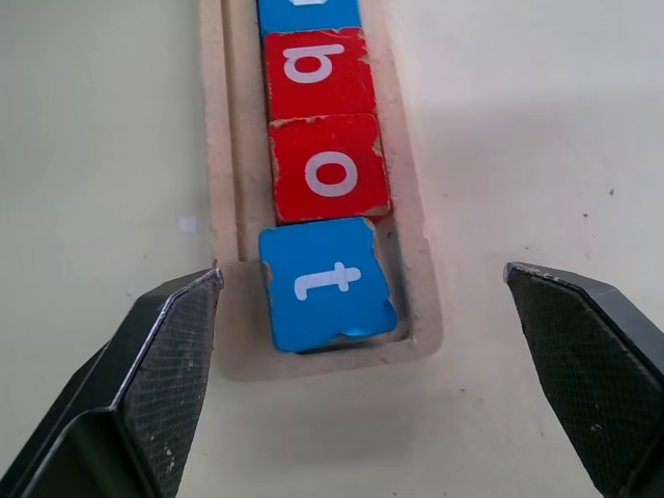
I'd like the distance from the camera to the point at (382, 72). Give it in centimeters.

Somewhere near 12.7 centimeters.

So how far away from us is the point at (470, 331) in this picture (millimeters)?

Around 111 millimeters.

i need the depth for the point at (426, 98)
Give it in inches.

About 5.1 inches from the camera.

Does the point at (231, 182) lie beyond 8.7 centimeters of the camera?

Yes.

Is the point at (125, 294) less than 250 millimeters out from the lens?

Yes.

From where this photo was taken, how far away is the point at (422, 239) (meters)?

That's 0.113 meters.

